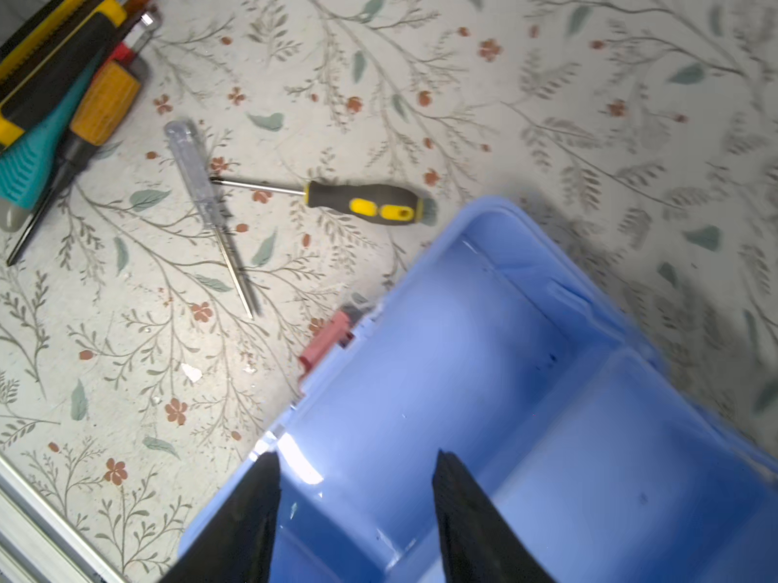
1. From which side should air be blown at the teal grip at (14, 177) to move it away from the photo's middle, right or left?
Right.
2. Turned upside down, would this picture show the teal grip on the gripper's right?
Yes.
